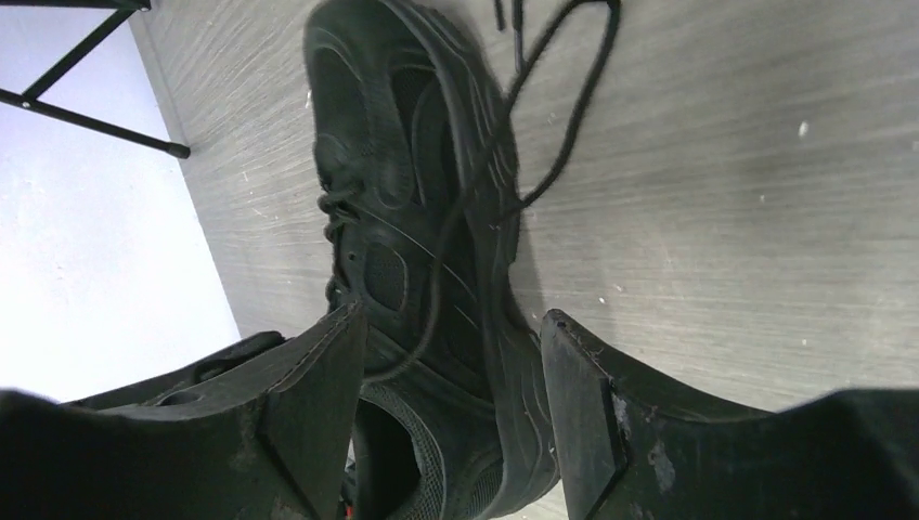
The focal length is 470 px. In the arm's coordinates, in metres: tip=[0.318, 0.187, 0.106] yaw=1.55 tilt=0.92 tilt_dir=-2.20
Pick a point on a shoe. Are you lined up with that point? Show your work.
Shoe: pixel (454, 455)
Going straight down, the gripper lands at: (607, 243)
Error right in the picture ≈ -0.018 m
Error up in the picture ≈ -0.086 m
Picture right, in the arm's axes = (cos(yaw), sin(yaw)) = (cos(1.55), sin(1.55)) = (0.021, 1.000)
Picture up, in the arm's axes = (-sin(yaw), cos(yaw)) = (-1.000, 0.021)
Move = error right × picture right + error up × picture up = -0.018 × (0.021, 1.000) + (-0.086) × (-1.000, 0.021) = (0.086, -0.020) m
Target = tip + move = (0.318, 0.187) + (0.086, -0.020) = (0.404, 0.167) m
Length of the move = √(0.086² + (-0.020)²) = 0.088 m
Lined up (within 0.02 m)? 0.088 ≥ 0.02, so no
